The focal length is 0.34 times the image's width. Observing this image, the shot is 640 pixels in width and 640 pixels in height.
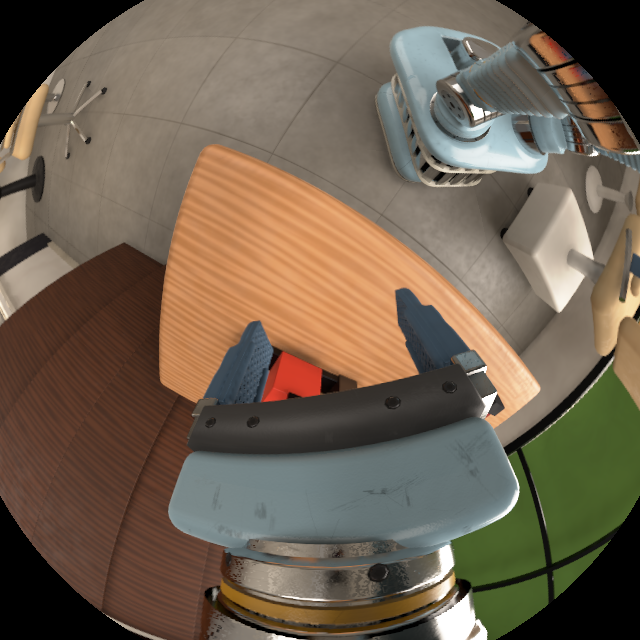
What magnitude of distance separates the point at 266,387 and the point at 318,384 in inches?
3.96

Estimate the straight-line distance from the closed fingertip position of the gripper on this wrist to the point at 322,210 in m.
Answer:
0.219

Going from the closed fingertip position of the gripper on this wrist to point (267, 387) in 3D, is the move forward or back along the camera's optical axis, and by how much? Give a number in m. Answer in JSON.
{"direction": "forward", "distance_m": 0.238}

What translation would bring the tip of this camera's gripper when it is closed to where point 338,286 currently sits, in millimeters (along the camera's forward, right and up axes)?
(213, 24, 58)

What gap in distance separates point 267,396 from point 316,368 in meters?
0.120

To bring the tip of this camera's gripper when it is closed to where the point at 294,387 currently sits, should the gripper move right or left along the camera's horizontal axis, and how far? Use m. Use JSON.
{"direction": "left", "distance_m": 0.052}

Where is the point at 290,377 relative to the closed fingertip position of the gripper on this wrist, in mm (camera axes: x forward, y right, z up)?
(231, -60, -102)

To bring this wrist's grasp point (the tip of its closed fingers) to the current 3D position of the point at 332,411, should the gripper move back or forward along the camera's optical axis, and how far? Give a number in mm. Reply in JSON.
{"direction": "back", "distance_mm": 93}

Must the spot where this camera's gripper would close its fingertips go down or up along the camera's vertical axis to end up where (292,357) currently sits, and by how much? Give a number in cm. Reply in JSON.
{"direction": "down", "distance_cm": 7.2}

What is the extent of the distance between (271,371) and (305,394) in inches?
3.96

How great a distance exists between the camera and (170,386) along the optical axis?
22.86 inches

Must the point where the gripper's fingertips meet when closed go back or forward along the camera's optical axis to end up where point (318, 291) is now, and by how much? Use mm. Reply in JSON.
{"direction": "forward", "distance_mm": 220}

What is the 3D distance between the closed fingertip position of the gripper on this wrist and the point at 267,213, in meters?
0.240

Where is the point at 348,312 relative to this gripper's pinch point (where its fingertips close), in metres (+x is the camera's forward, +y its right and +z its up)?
(0.240, 0.044, 0.015)

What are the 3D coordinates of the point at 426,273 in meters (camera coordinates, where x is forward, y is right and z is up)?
(0.343, 0.184, 0.080)

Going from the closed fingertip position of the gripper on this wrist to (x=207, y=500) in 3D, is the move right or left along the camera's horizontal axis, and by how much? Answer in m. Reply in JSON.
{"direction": "left", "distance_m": 0.037}

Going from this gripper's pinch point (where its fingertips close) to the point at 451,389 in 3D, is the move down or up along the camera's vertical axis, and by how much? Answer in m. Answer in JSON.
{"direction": "down", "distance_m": 0.019}

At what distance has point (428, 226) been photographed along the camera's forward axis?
0.946 m

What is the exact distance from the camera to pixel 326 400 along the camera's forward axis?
2.53 inches

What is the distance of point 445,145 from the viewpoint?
36.0cm
